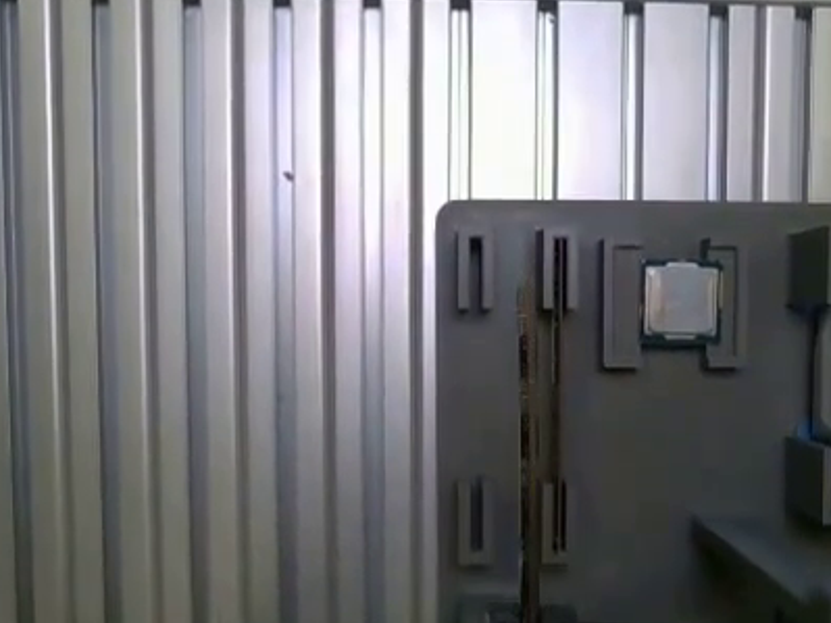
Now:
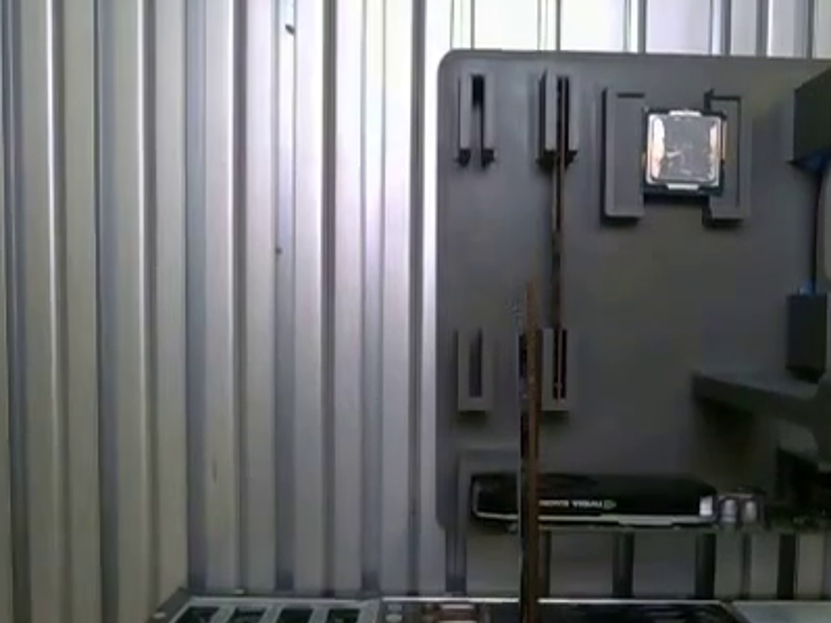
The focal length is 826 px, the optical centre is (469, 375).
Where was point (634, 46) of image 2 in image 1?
[631, 191]
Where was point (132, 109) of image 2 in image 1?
[132, 260]
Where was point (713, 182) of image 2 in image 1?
[710, 331]
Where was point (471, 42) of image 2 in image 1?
[469, 188]
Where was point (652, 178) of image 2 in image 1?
[650, 329]
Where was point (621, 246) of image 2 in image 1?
[620, 395]
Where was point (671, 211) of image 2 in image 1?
[669, 358]
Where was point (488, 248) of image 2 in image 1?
[487, 395]
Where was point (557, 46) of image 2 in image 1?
[554, 190]
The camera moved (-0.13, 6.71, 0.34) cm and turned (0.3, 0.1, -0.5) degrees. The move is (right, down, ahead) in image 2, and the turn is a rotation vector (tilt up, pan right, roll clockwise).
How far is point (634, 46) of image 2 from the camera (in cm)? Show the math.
In image 1: (631, 191)
Lens distortion: small
Corrected for the turn = (631, 191) rotated by (-0.3, -0.1, 0.5) degrees = (631, 197)
Disparity in y = 197 - 46 = 151 px
Pixels from centre = 197 - 375 = -178 px
Depth = (focal length · move down - pixels from centre · move ahead) / disparity = (826 · 6.71 - (-178) · 0.34) / 151 = (5542.46 - (-60.52)) / 151 = 5602.98 / 151 = 37.1 cm
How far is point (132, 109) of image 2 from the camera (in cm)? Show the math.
In image 1: (132, 260)
Lens distortion: small
Corrected for the turn = (132, 260) rotated by (-0.3, -0.1, 0.5) degrees = (132, 261)
Disparity in y = 261 - 109 = 152 px
Pixels from centre = 261 - 375 = -114 px
Depth = (focal length · move down - pixels from centre · move ahead) / disparity = (826 · 6.71 - (-114) · 0.34) / 152 = (5542.46 - (-38.76)) / 152 = 5581.22 / 152 = 36.7 cm
